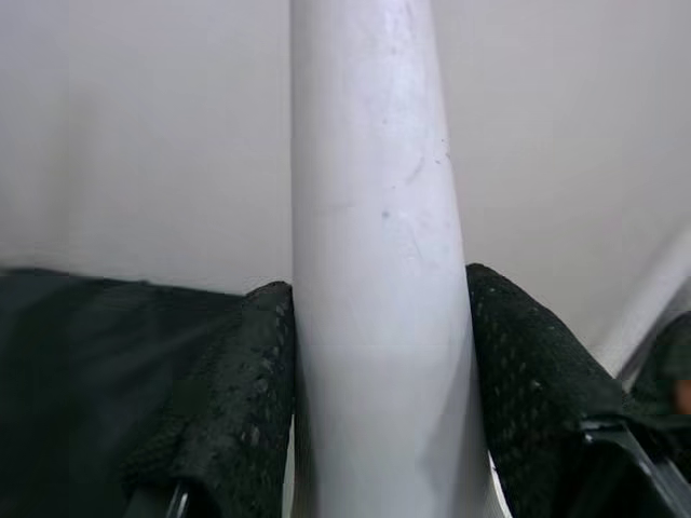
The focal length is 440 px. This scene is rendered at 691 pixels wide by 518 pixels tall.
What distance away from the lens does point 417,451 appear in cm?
7.4

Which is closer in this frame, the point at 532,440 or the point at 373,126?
the point at 532,440

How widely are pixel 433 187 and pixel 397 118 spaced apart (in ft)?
0.050

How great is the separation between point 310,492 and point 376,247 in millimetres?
46

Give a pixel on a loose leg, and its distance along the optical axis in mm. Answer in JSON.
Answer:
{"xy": [373, 248], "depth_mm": 82}

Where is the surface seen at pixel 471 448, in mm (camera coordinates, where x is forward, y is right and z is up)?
(77, 21, -33)

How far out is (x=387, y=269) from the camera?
8.1 centimetres

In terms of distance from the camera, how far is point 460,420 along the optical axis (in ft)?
0.253

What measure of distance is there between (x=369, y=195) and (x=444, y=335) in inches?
1.15

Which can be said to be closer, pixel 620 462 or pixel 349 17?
pixel 620 462

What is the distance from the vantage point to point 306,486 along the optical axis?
0.262 ft

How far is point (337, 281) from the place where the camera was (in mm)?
82

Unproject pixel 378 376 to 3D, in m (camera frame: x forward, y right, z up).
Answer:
(0.076, 0.005, -0.020)

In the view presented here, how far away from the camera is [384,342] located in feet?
0.254

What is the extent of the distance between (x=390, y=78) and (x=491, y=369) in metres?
0.059

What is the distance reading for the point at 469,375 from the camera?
0.263ft

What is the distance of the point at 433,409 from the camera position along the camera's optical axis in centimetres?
7.6
